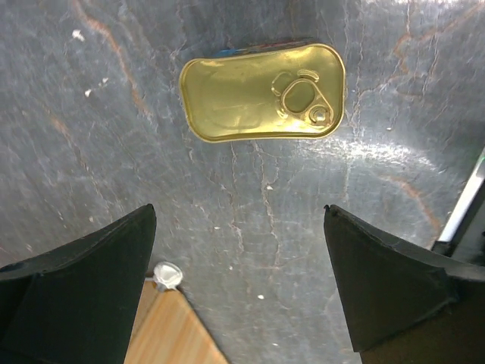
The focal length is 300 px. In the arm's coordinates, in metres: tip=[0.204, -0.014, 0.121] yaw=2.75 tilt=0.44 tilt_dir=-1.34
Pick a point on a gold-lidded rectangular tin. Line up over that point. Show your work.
Gold-lidded rectangular tin: at (278, 92)
Spot straight below the gripper: (275, 134)
Gap right in the image ~ 0.007 m
Gap up in the image ~ 0.046 m
Image right, in the arm's axes = (cos(yaw), sin(yaw)) = (cos(2.75), sin(2.75)) = (-0.924, 0.382)
Image up, in the arm's axes = (-sin(yaw), cos(yaw)) = (-0.382, -0.924)
Move = gap right * image right + gap up * image up = 0.007 * (-0.924, 0.382) + 0.046 * (-0.382, -0.924) = (-0.024, -0.040) m
Target = tip + move = (0.204, -0.014) + (-0.024, -0.040) = (0.180, -0.054) m
Length of the move = sqrt((-0.024)**2 + (-0.040)**2) = 0.047 m
Lined up already (within 0.02 m)? 0.047 >= 0.02, so no
